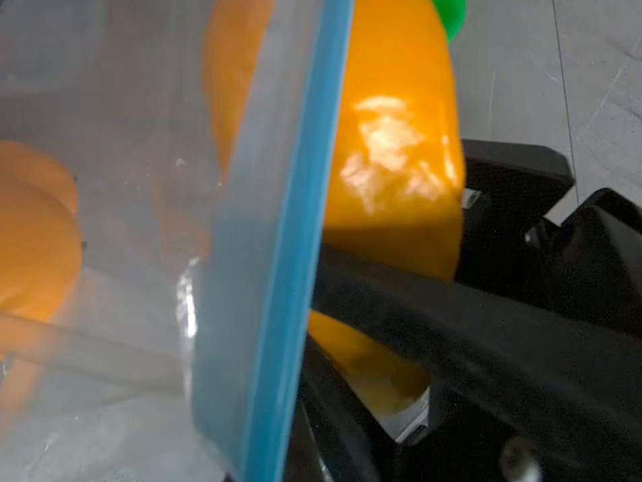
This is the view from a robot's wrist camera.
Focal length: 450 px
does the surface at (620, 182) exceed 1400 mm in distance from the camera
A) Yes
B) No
B
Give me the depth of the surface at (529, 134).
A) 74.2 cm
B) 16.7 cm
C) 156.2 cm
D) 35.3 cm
A
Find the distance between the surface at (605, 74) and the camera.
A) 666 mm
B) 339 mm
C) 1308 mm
A
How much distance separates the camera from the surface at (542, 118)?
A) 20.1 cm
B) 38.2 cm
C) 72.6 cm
C
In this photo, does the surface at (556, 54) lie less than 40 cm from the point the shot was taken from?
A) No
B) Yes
A
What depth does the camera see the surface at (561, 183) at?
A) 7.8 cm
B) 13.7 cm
B
